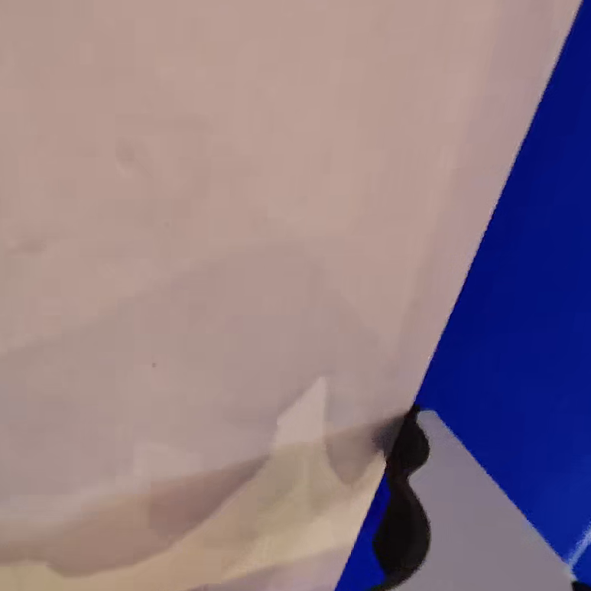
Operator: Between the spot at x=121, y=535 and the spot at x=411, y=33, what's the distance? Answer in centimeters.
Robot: 9.2 centimeters
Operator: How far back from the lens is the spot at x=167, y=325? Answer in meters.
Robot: 0.096 meters
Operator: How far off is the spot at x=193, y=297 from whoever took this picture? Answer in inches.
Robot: 3.8 inches
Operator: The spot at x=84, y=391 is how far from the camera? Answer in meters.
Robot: 0.095 meters
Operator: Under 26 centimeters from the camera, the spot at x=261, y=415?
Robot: yes
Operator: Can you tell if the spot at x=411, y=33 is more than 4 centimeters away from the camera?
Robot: yes
